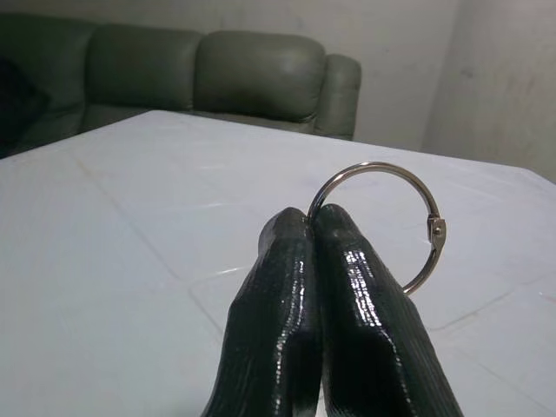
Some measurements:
Operator: Find the distance between point (487, 294) and the camera. Measure in meters.
Robot: I'd estimate 0.276 m.
Operator: When you look at this photo, can you tell me which of the two, point (58, 355) or point (298, 216), is positioned farther away from the camera that took it?
Robot: Point (58, 355) is the more distant one.
Operator: From this vantage point, how far off is point (143, 207) in meters?
Robot: Roughly 0.348 m.
Operator: Checking: how far is point (228, 258) from my camera right now in meters?
Robot: I'd estimate 0.281 m.
Operator: What depth does the camera see point (539, 367) at in meters?
Robot: Its depth is about 0.212 m.
Operator: Give me the depth of point (62, 177). Measure in meters.
Robot: Point (62, 177) sits about 0.394 m away.
Operator: Give the 3D distance separating point (487, 294) and point (539, 367). Measure in meters.
Robot: Close to 0.070 m.
Operator: Roughly how far is point (143, 207) from point (62, 177) in the actual scene in meters?
Robot: 0.122 m
